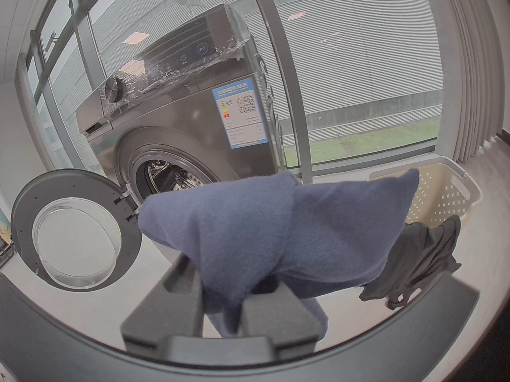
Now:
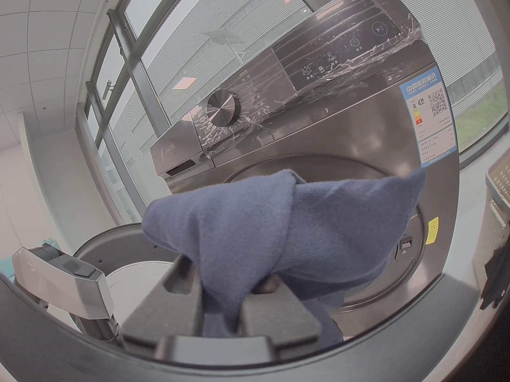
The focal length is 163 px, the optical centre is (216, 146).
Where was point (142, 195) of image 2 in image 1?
[82, 156]
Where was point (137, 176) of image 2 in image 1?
[74, 133]
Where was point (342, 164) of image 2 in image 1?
[178, 136]
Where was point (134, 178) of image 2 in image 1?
[72, 135]
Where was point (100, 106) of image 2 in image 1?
[42, 57]
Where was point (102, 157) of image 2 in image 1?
[40, 113]
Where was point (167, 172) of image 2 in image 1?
[86, 131]
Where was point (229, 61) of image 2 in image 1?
[169, 30]
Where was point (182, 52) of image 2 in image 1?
[128, 14]
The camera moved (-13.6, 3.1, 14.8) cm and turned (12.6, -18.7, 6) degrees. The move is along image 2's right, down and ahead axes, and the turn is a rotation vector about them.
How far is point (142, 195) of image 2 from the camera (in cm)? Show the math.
In image 1: (82, 156)
Lens distortion: too large to triangulate
Estimated depth ≈ 243.4 cm
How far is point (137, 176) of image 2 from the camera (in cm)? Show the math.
In image 1: (74, 133)
Lens distortion: too large to triangulate
Estimated depth ≈ 234.6 cm
